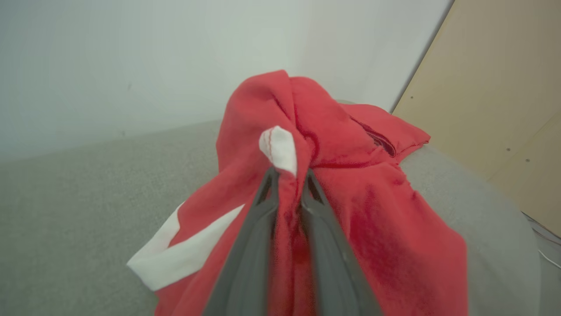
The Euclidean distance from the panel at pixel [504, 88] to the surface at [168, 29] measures 109.3 centimeters.
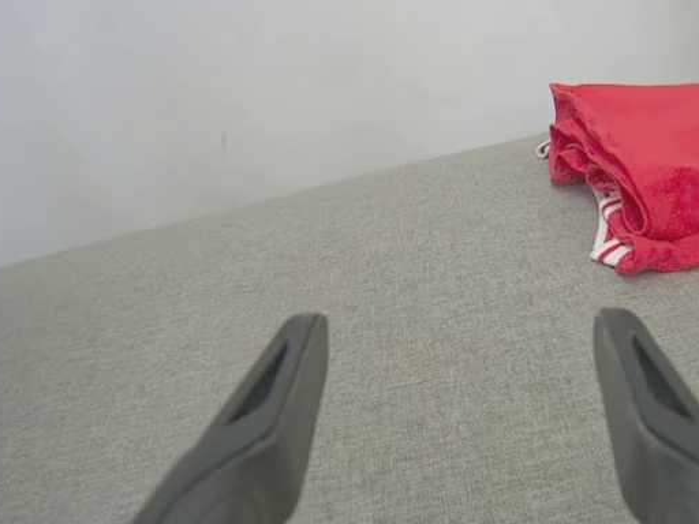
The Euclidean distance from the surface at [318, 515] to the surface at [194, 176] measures 50.0 centimeters.
